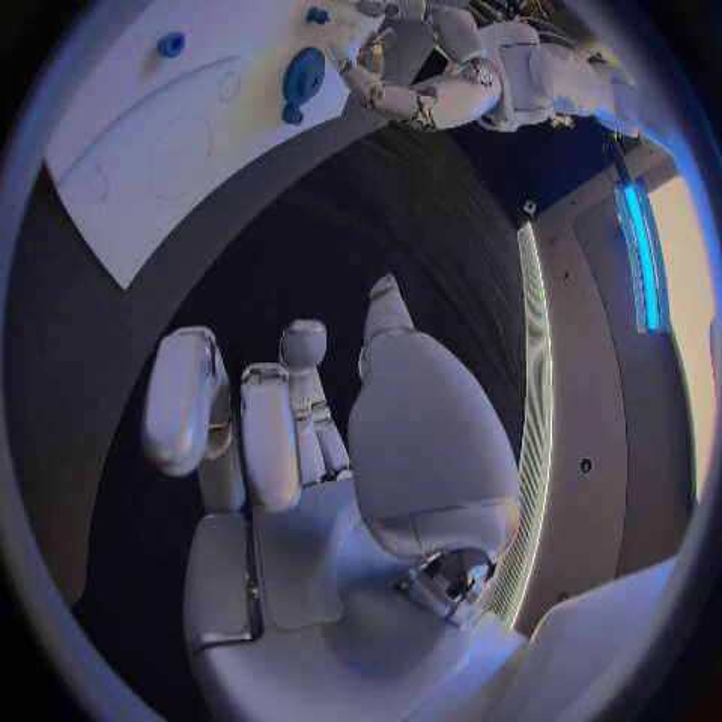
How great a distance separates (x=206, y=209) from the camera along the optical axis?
16.2 cm

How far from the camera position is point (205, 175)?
0.131m

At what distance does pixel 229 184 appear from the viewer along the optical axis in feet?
0.558

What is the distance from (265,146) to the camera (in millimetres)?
179

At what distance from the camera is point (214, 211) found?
175 mm

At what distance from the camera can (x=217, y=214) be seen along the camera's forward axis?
0.184 metres

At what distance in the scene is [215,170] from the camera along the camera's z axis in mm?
139

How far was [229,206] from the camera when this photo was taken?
19.6 cm
